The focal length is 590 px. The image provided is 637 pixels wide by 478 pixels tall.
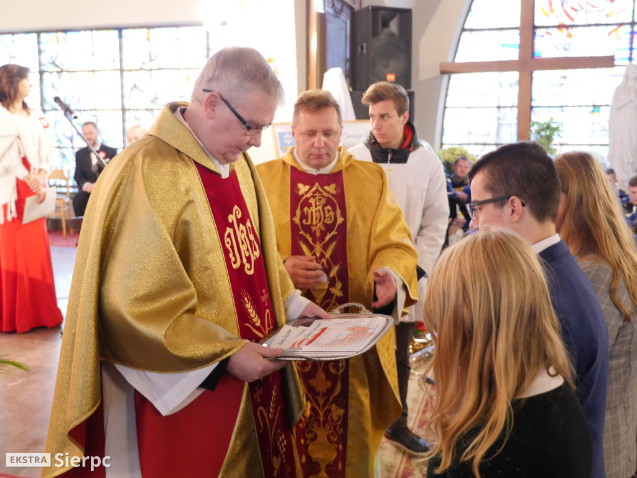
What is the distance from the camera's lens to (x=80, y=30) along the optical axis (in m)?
11.1

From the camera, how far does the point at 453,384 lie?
4.10 ft

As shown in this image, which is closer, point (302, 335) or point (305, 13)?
point (302, 335)

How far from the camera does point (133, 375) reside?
159 cm

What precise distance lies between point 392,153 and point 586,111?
9.70 m

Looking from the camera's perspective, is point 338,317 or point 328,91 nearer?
point 338,317

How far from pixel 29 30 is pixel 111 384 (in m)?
11.6

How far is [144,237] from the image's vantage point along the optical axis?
61.1 inches

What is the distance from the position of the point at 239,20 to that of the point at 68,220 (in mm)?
7234

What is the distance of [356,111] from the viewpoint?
755cm

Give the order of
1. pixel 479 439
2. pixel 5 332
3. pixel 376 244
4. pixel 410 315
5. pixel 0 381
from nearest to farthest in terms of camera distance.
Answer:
1. pixel 479 439
2. pixel 376 244
3. pixel 410 315
4. pixel 0 381
5. pixel 5 332

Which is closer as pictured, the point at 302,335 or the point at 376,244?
the point at 302,335

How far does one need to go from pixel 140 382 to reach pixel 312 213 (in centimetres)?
127

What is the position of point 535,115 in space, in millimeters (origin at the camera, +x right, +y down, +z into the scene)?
(4305, -2452, 11750)

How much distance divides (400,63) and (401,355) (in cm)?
529

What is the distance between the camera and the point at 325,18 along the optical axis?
652 centimetres

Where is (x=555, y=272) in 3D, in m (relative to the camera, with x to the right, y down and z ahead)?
(0.60, 0.09, 1.51)

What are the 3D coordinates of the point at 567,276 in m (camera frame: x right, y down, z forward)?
(0.63, 0.09, 1.50)

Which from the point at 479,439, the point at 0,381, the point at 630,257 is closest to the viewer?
the point at 479,439

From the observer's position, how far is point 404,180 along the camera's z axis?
3.37 metres

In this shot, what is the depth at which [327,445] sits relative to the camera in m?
2.64

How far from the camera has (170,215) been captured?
164 cm

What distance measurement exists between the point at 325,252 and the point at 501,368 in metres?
1.50
